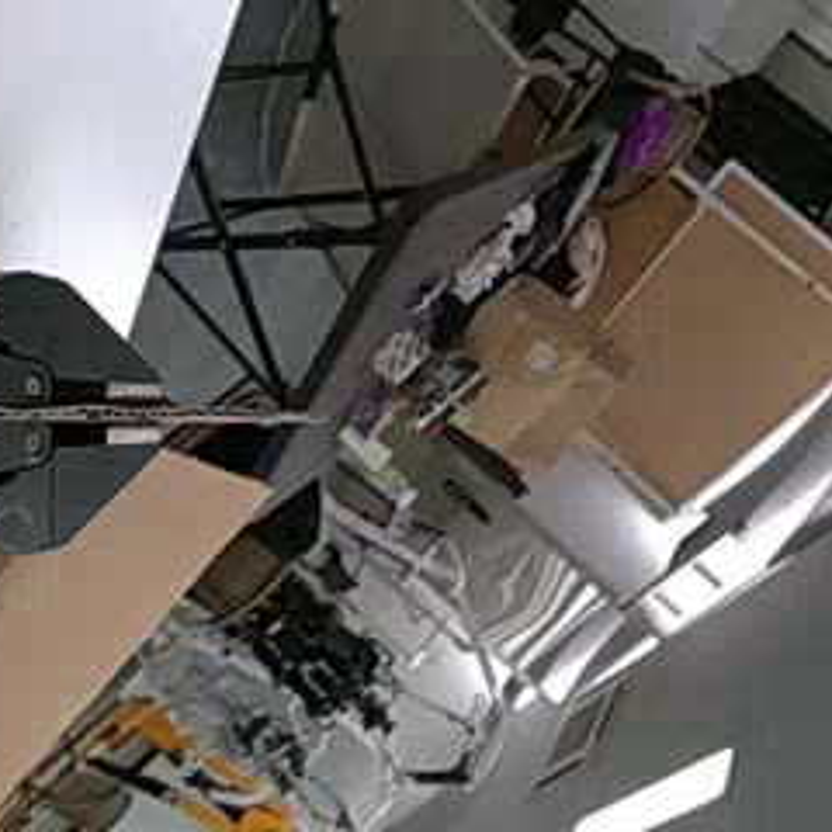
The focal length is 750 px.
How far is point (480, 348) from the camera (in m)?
1.63
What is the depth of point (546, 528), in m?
4.70
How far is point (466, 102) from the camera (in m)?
1.50
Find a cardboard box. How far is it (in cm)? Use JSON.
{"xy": [556, 369], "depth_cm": 160.0}
